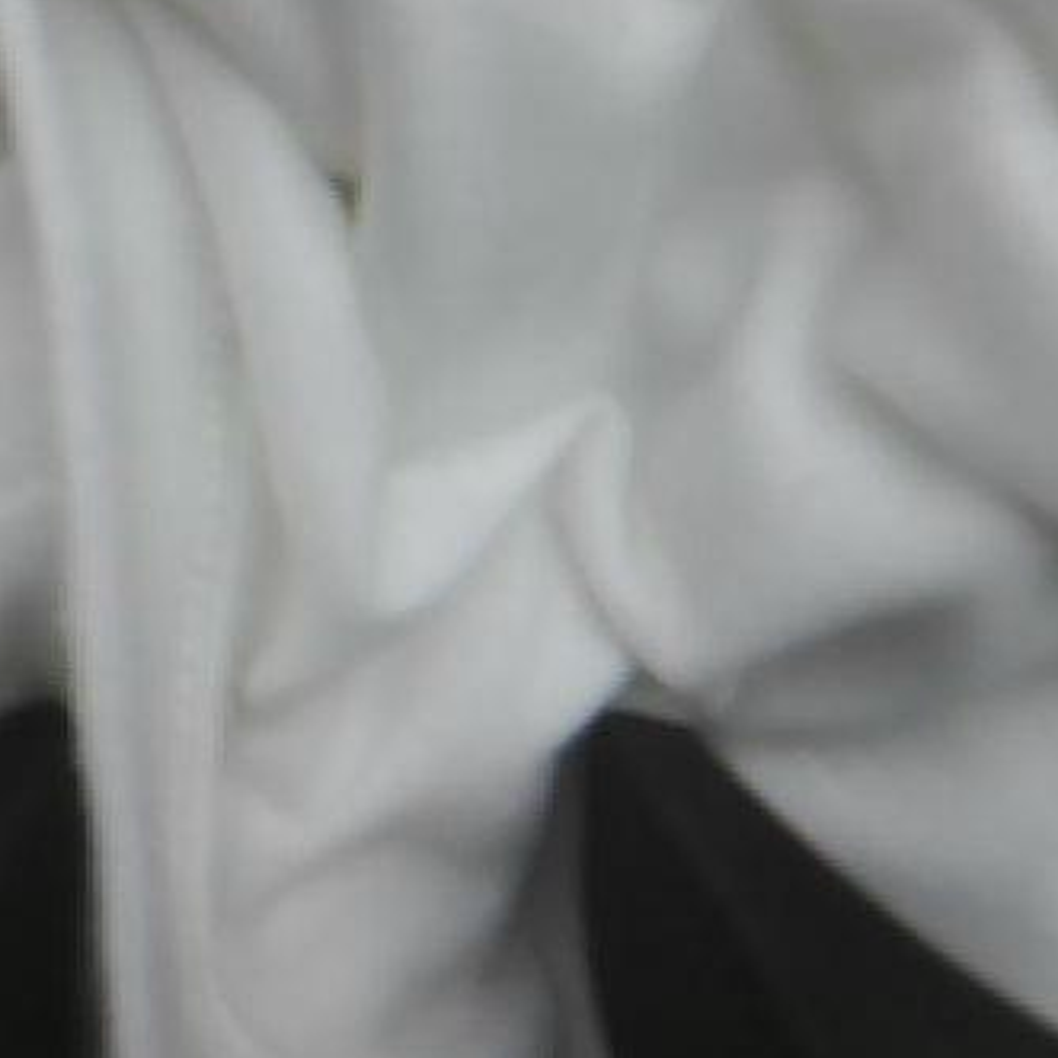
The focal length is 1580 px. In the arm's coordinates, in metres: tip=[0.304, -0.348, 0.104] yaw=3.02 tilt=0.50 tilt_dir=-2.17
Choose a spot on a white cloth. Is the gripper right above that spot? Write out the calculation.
White cloth: pixel (612, 196)
Spot straight below the gripper: (362, 818)
Error right in the image ≈ 0.016 m
Error up in the image ≈ 0.045 m
Image right, in the arm's axes = (cos(yaw), sin(yaw)) = (cos(3.02), sin(3.02)) = (-0.993, 0.121)
Image up, in the arm's axes = (-sin(yaw), cos(yaw)) = (-0.121, -0.993)
Move = error right * image right + error up * image up = 0.016 * (-0.993, 0.121) + 0.045 * (-0.121, -0.993) = (-0.021, -0.043) m
New position = tip + move = (0.304, -0.348) + (-0.021, -0.043) = (0.283, -0.391) m
Distance to move = sqrt((-0.021)^2 + (-0.043)^2) = 0.048 m
Lined up (within 0.02 m)? 0.048 >= 0.02, so no
